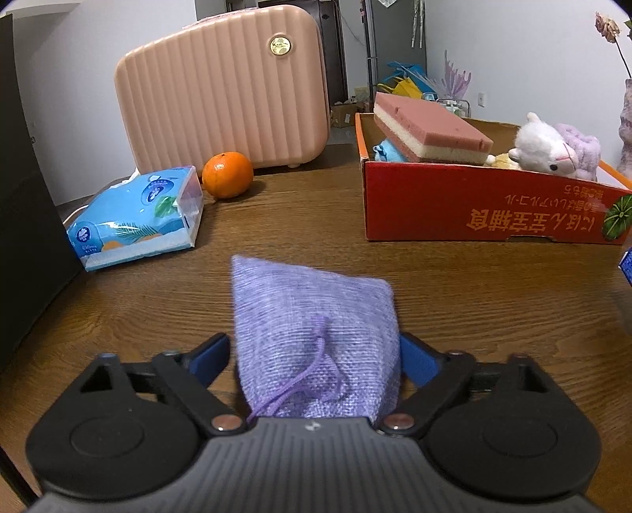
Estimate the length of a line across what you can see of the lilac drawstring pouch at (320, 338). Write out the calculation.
Actual size ~ 7.4 cm
Endpoints: (235, 337), (398, 340)
Size in pixels = sqrt((398 - 235)**2 + (340 - 337)**2) = 163 px
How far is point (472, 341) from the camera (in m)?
0.154
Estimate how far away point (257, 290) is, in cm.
13.9
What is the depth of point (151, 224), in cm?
23.2
